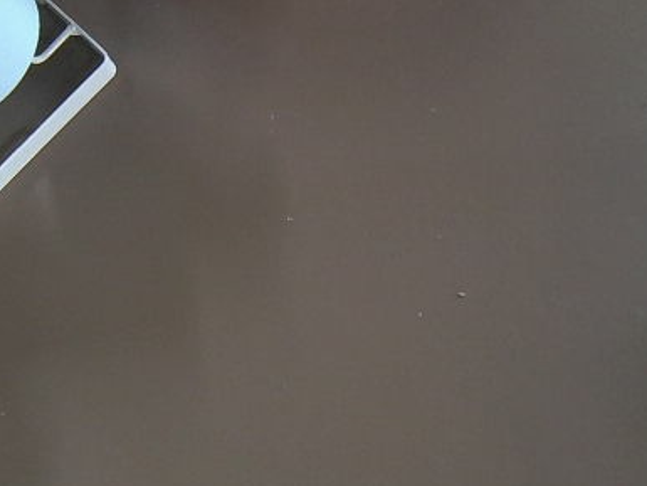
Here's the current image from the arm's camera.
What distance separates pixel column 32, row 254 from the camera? 15.2 in
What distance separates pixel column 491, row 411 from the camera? 14.2 in
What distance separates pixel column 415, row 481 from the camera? 14.0 in
